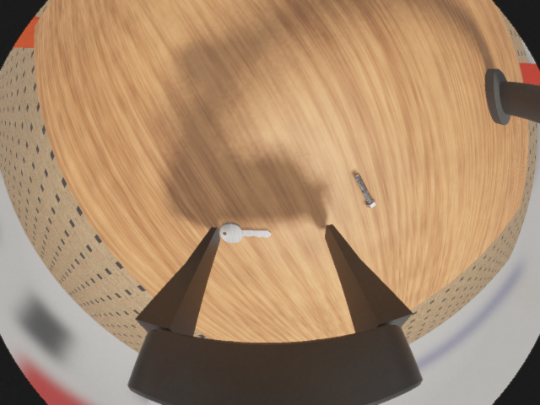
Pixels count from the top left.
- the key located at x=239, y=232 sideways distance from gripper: Left 3 centimeters.
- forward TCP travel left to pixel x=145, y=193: 1 centimeter.
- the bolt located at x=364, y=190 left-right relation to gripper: Right.
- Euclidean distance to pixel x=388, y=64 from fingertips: 19 centimeters.
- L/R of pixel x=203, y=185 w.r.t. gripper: Left.
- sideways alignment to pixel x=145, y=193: Left 13 centimeters.
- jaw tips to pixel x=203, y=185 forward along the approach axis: 1 centimeter.
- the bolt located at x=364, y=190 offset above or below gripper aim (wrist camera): Up 4 centimeters.
